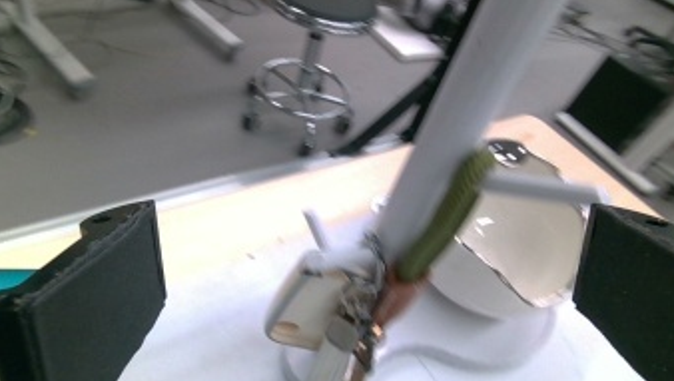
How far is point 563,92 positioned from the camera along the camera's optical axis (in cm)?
229.7

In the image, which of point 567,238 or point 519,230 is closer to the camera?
point 567,238

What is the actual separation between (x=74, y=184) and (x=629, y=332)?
1.254 m

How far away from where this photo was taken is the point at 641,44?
3.217 m

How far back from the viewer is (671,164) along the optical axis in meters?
1.994

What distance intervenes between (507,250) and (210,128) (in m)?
1.175

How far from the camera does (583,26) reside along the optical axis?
321.6cm

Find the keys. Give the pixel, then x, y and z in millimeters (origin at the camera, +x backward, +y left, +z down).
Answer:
[341, 328], at (-199, -2, 64)

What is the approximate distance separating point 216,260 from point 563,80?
2.554 metres

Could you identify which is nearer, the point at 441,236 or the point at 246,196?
the point at 441,236

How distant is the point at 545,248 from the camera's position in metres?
0.345

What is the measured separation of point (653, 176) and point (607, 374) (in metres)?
1.913

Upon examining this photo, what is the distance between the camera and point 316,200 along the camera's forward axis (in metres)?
0.411

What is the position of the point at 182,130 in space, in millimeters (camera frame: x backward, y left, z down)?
(-1335, 484, -187)

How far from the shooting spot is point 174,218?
0.357m

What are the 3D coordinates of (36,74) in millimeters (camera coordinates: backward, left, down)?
(-1332, 953, -367)

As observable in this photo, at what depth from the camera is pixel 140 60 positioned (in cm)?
152.2

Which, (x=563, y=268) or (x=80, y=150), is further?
(x=80, y=150)

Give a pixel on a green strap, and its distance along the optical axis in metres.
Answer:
(445,218), 0.156 metres
